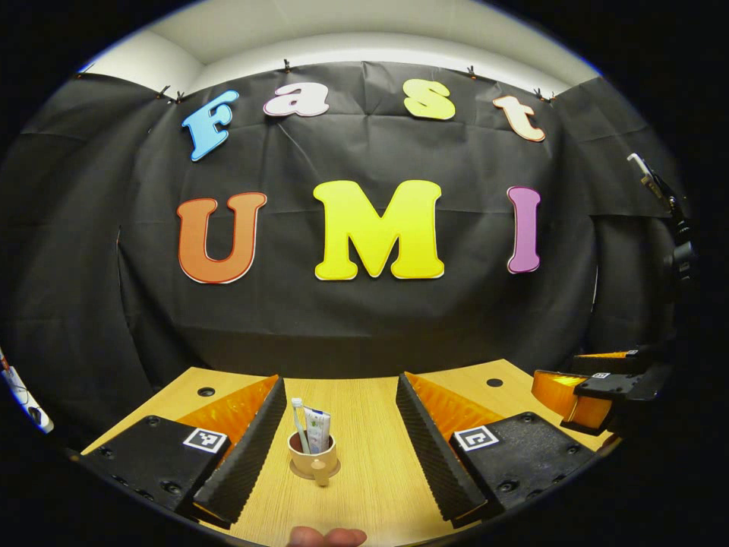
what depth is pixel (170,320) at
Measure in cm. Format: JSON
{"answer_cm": 51.4}
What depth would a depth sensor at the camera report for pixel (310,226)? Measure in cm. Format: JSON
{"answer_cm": 59.6}
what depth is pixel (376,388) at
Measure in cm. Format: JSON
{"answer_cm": 53.7}
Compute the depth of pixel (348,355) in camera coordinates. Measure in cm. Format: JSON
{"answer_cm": 57.3}
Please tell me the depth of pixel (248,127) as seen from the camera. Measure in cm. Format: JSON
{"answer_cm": 57.4}
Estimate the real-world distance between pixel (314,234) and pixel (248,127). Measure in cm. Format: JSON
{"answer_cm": 48.9}
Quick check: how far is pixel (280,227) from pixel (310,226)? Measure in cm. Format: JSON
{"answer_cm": 8.0}
